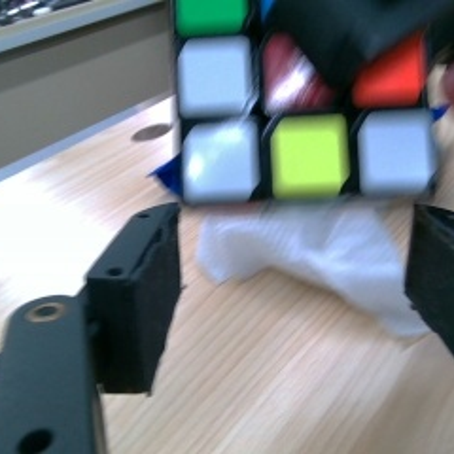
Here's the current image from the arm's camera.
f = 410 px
Query: Which one is less deep in the scene, the cube at column 307, row 150 or the tissue at column 307, row 256?
A: the cube
B: the tissue
Result: A
Query: Give me the width of the cube at column 307, row 150, please.
Result: 0.019 meters
Query: Give an estimate of the distance between the cube at column 307, row 150 and the tissue at column 307, row 256.
A: 0.127 meters
B: 0.618 meters
C: 0.215 meters
D: 0.364 meters
Result: A
